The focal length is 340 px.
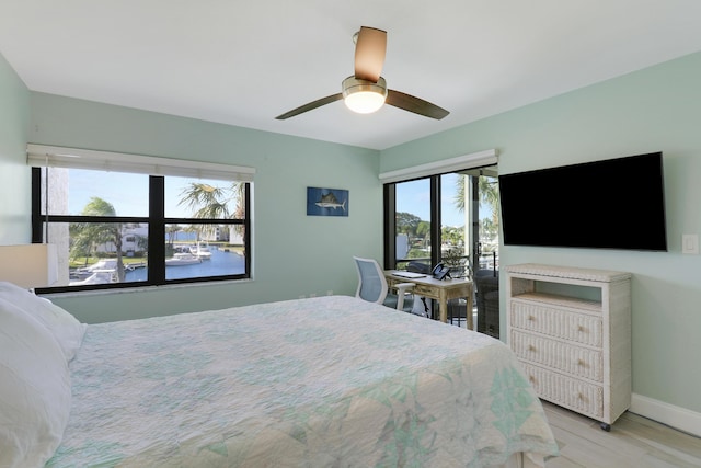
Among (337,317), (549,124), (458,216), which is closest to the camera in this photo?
(337,317)

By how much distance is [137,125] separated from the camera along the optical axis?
320 centimetres

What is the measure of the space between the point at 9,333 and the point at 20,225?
2148 millimetres

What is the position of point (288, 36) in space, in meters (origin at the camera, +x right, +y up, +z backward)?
(-0.37, 1.17, -2.02)

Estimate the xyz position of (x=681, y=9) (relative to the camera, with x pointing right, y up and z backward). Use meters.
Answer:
(1.71, 1.16, -1.76)

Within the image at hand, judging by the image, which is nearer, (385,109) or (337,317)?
(337,317)

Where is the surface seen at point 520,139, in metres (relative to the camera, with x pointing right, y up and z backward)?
(1.55, 0.86, -3.11)

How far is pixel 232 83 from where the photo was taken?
2656 mm

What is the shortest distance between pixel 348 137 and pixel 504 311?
259cm

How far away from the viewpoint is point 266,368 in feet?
4.69

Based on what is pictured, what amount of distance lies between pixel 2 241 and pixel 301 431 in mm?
2549

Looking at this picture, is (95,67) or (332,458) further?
(95,67)

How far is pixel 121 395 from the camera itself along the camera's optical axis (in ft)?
3.94

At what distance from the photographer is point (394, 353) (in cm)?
157

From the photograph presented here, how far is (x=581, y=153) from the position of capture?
271 cm

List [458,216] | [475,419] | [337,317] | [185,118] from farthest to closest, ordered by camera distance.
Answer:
[458,216] > [185,118] > [337,317] > [475,419]

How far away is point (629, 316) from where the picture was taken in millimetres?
2438

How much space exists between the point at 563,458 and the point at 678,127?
2.22m

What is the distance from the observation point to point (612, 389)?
2.23 m

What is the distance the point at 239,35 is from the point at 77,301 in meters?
2.66

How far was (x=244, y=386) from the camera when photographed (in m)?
1.26

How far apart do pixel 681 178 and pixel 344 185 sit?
3188 millimetres

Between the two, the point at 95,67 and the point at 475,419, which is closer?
the point at 475,419
